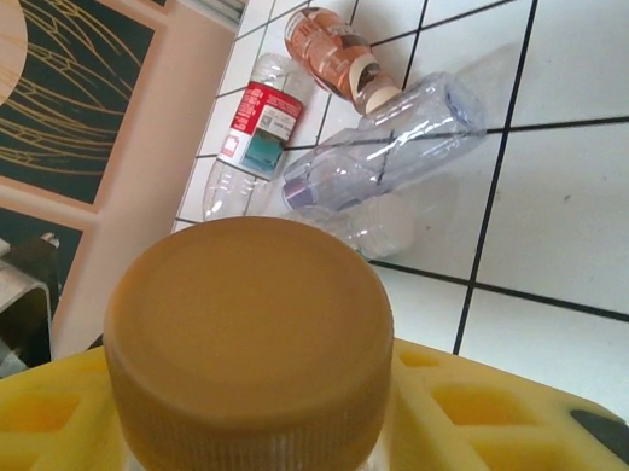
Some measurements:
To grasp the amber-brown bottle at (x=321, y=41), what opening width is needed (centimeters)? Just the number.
5.3

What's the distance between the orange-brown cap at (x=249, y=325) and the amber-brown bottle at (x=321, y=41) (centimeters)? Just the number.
39.1

